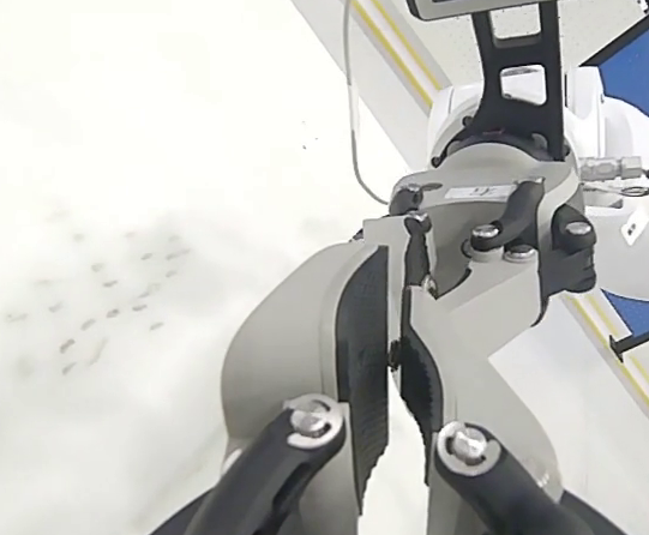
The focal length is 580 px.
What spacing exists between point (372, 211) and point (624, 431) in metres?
2.97

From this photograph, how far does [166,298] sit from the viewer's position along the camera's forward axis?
0.31 meters

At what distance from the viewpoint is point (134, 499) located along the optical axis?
0.25 meters

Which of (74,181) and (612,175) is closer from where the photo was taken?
(612,175)

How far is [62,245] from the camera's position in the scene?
11.17 inches

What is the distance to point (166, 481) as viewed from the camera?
26.2 cm

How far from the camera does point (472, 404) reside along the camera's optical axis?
3.78 inches

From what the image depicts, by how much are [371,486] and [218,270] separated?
16.7 centimetres

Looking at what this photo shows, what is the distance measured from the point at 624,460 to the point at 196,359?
3.02 metres

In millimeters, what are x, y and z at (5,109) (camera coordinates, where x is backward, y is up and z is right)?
(-299, 77, -155)

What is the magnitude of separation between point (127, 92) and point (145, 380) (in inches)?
7.39

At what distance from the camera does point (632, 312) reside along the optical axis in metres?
3.08

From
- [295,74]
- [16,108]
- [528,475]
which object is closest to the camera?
[528,475]

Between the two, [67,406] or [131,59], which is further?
[131,59]

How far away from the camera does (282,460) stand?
0.08 metres

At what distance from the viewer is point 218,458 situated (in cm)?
28.8

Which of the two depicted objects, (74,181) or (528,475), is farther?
(74,181)

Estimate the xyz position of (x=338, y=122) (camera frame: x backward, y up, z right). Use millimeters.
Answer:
(-578, 143, 15)

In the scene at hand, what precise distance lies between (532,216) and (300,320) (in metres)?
0.11

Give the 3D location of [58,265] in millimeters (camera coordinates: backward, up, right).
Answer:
(-276, 1, -121)

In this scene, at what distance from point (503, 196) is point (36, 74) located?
0.855 ft

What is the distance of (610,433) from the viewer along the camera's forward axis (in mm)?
2702

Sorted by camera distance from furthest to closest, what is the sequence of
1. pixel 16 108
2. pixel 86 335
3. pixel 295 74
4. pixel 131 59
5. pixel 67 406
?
pixel 295 74 > pixel 131 59 > pixel 16 108 > pixel 86 335 > pixel 67 406
